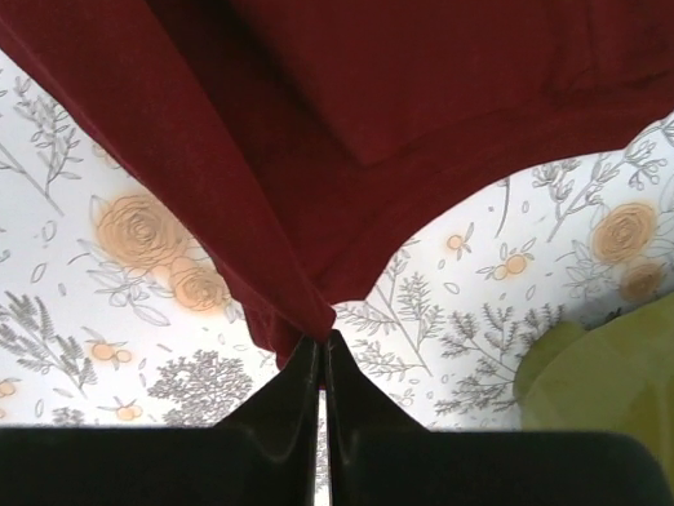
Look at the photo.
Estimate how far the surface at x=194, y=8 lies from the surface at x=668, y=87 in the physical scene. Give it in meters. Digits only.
0.215
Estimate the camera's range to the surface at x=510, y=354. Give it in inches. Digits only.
12.8
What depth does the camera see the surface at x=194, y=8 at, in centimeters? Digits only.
19.8
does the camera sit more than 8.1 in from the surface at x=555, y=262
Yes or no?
yes
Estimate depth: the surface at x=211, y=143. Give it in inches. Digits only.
5.2
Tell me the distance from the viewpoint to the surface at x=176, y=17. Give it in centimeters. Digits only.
19.7
